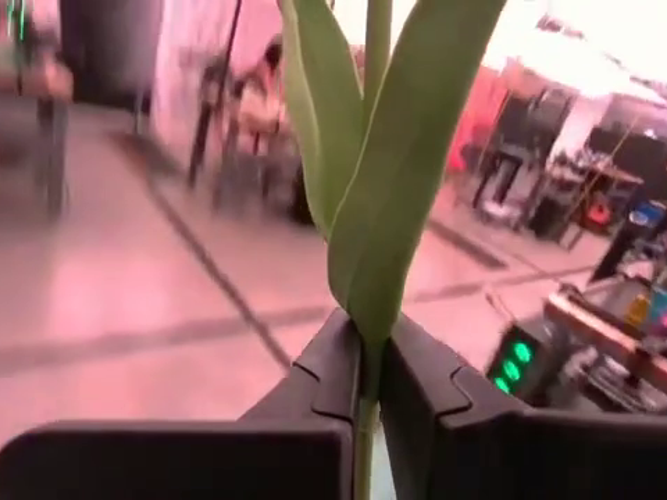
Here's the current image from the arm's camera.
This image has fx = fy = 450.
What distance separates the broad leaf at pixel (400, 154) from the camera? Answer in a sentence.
The broad leaf at pixel (400, 154) lies at roughly 0.085m from the camera.
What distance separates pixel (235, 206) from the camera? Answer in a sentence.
Pixel (235, 206) lies at roughly 3.642m from the camera.
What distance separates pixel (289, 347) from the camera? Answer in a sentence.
Pixel (289, 347) lies at roughly 2.309m from the camera.
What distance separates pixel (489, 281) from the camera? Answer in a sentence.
Pixel (489, 281) lies at roughly 4.069m from the camera.
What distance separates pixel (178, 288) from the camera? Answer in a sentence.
Pixel (178, 288) lies at roughly 2.413m from the camera.
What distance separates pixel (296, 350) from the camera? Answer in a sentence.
Pixel (296, 350) lies at roughly 2.316m from the camera.
